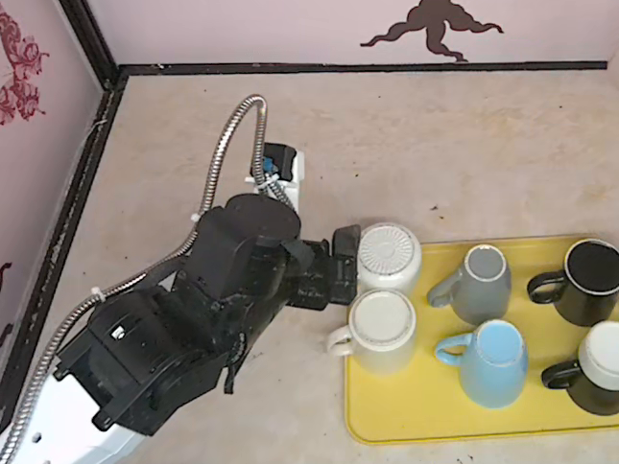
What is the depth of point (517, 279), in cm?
90.7
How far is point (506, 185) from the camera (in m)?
1.085
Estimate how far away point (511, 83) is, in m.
1.227
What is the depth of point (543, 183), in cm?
108.6
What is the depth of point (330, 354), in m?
0.880
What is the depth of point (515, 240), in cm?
101.4
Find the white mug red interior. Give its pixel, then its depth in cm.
(379, 323), 85.1 cm
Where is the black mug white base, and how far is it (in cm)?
(604, 378), 79.7 cm
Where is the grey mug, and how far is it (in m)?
(479, 293), 0.868 m
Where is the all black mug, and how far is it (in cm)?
(586, 289), 86.1 cm
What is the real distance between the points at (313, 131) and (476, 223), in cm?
31.3
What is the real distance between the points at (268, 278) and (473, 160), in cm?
66.4
